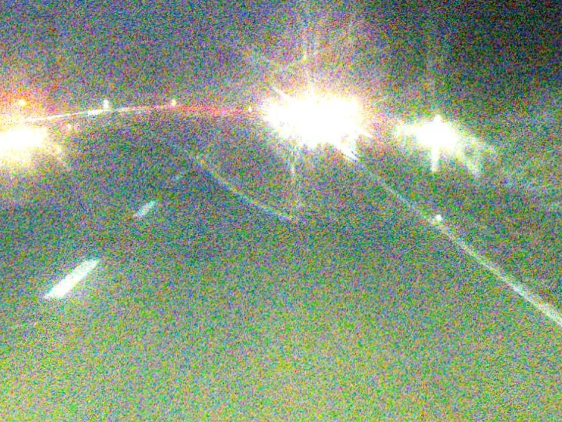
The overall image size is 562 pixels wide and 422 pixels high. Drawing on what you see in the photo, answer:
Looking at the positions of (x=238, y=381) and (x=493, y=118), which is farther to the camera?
(x=493, y=118)

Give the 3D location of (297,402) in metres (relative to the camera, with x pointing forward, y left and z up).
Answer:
(12.46, -0.08, -0.92)

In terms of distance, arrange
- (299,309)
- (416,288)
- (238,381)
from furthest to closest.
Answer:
(416,288) → (299,309) → (238,381)

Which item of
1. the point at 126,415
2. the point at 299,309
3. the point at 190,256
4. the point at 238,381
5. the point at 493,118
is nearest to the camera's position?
the point at 126,415

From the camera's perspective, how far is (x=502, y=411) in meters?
11.9

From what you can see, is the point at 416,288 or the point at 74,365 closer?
the point at 74,365

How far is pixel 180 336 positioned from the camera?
1563cm

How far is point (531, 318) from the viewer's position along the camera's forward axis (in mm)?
16768

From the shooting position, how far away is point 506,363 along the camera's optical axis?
567 inches

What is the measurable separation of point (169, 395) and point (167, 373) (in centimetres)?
87

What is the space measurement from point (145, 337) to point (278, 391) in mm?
2560

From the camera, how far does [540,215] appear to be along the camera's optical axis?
27.6m

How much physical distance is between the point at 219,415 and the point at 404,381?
54.9 inches

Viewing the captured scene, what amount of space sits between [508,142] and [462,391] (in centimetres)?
3077

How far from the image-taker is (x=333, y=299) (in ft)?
60.7

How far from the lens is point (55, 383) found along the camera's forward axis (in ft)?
42.9

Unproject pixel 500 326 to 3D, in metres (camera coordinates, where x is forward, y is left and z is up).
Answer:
(15.94, -1.37, -0.71)

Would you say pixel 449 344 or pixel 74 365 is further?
pixel 449 344

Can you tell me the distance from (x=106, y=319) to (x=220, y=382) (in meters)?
4.19

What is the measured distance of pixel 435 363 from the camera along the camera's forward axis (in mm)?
14161

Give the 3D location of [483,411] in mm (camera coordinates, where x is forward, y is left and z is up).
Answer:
(12069, -956, -935)

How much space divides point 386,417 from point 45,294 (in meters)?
6.77

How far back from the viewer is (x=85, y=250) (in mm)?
23613
